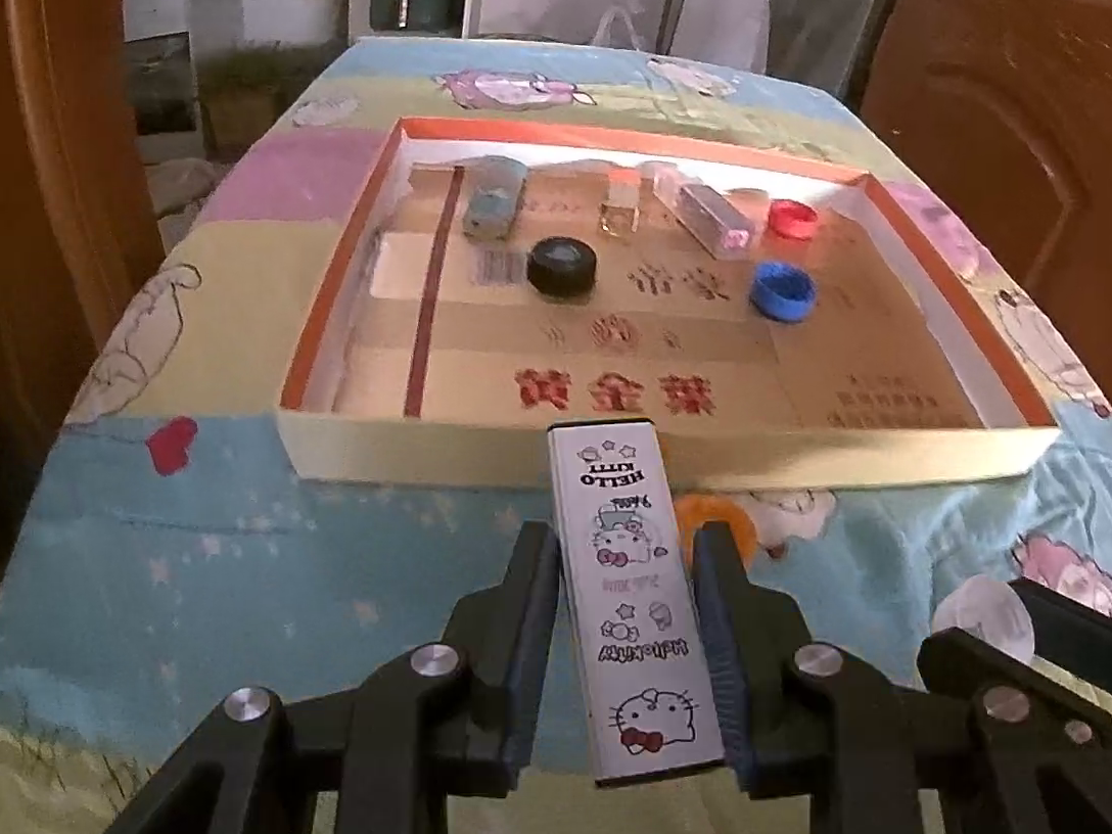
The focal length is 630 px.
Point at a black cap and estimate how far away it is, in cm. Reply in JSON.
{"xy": [559, 266], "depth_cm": 26.3}
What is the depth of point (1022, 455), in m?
0.23
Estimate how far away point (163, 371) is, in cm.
19.9
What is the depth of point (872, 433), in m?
0.20
